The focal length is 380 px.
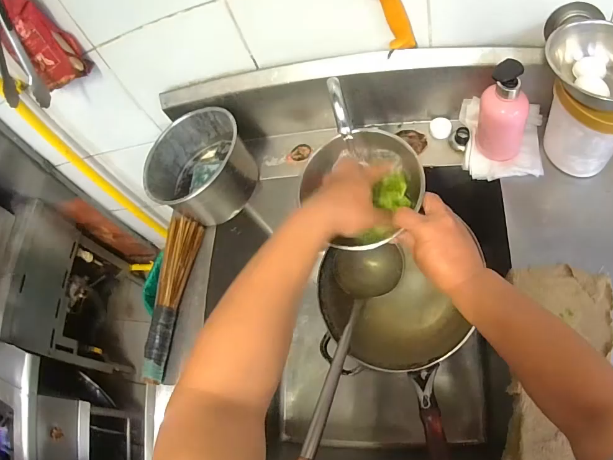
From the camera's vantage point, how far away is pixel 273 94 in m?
0.669

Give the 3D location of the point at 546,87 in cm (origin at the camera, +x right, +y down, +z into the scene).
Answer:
(38.8, -24.4, 51.3)

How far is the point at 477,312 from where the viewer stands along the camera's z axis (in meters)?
0.384

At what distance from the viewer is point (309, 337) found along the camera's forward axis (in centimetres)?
92.9

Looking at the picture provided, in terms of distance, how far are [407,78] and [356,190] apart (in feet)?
0.872

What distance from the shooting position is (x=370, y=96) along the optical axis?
63.2 cm

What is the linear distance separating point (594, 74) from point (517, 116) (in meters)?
0.142

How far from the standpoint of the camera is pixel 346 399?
2.813 ft

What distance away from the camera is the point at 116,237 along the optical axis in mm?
1577

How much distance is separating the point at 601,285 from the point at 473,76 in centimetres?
39.4

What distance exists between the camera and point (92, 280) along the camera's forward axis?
5.485 ft

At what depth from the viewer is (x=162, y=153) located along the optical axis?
28.24 inches

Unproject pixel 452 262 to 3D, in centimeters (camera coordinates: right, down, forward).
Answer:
(16.5, 3.8, 41.2)

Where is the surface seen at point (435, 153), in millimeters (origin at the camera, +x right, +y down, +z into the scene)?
(224, -136, 639)

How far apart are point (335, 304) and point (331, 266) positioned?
6.8 cm

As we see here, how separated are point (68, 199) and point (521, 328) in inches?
57.66

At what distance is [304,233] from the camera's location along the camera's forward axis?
399 mm

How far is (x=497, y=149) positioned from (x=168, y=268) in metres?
0.607
